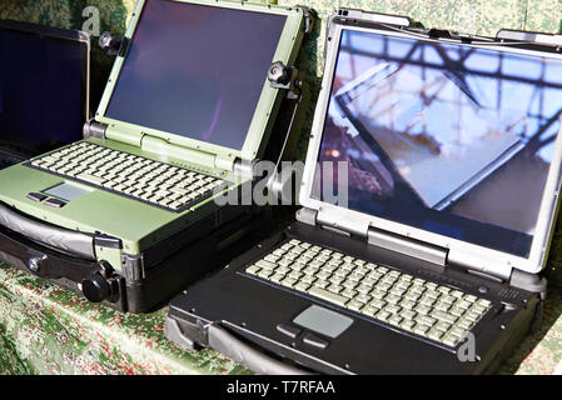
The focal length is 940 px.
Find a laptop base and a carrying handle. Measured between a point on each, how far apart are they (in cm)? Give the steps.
Laptop base: pixel (344, 348), depth ≈ 95.9 cm
Carrying handle: pixel (248, 354), depth ≈ 97.0 cm
Difference in the image plane ≈ 9.9 cm
Depth difference = 97.0 - 95.9 = 1.1 cm
Straight-line distance = √(difference in the image plane² + depth difference²) = √(9.9² + 1.1²) = 10.0 cm
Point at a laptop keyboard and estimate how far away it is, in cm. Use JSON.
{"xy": [373, 290], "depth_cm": 104.4}
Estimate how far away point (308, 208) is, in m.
1.186
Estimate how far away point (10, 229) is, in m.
1.153
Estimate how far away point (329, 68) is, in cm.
117.3
